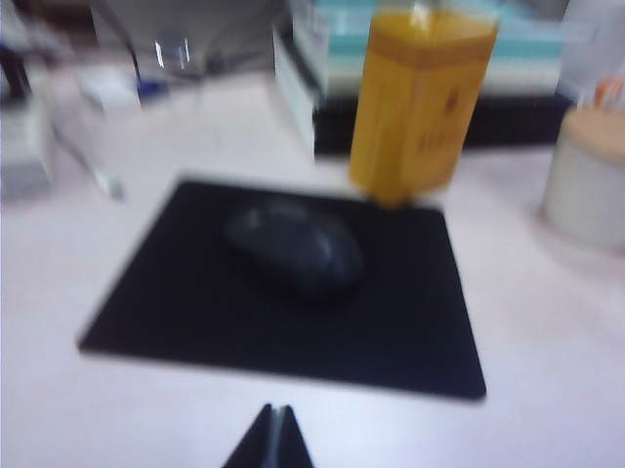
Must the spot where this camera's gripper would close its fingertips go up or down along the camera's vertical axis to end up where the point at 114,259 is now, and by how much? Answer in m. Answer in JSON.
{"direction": "up", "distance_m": 0.022}

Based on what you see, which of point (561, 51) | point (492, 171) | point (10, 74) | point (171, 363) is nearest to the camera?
point (171, 363)

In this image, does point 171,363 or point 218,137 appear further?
point 218,137

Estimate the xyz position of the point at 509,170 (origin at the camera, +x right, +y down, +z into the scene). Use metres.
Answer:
(0.184, -0.063, 0.434)

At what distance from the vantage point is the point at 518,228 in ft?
1.179

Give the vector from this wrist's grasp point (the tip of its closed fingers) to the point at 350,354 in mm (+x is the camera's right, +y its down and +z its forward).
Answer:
(26, 30, 156)

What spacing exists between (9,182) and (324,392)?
0.274m

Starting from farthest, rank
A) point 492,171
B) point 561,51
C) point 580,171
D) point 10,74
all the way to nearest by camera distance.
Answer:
point 561,51 → point 492,171 → point 10,74 → point 580,171

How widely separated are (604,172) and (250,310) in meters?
0.257

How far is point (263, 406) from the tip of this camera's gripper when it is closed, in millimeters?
139

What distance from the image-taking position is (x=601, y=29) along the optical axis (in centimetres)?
55.6

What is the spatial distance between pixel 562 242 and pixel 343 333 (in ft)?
0.672

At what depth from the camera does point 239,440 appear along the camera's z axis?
208 millimetres

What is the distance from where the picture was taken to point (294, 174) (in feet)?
1.303

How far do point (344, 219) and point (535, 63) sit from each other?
0.282 m

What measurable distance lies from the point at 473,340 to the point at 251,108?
351 mm

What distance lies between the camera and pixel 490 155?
455 mm

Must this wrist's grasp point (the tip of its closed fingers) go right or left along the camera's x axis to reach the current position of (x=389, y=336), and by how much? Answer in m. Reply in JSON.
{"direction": "right", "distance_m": 0.050}

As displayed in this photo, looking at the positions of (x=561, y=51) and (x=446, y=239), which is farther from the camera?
(x=561, y=51)

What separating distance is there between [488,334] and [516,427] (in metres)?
0.059

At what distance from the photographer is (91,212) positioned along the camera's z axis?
0.332 meters

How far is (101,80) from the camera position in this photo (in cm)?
48.3

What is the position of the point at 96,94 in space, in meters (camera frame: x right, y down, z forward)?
(-0.230, -0.144, 0.456)

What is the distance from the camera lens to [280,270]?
269mm

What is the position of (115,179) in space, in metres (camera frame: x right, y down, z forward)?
(-0.169, -0.046, 0.367)

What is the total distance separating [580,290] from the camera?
0.308m

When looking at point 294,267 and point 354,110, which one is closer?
point 294,267
